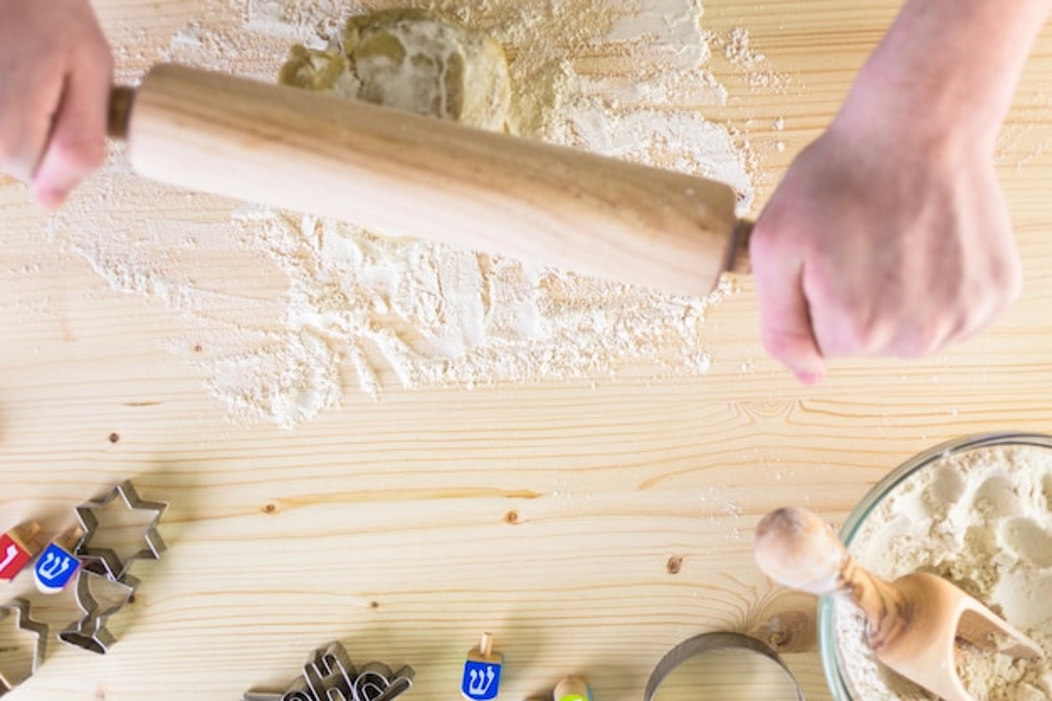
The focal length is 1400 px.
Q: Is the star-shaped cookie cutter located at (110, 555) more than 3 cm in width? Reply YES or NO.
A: YES
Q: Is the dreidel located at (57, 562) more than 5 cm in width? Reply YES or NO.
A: NO
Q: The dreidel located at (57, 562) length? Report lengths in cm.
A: 3.7 cm
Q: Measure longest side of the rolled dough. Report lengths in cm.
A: 10.6 cm
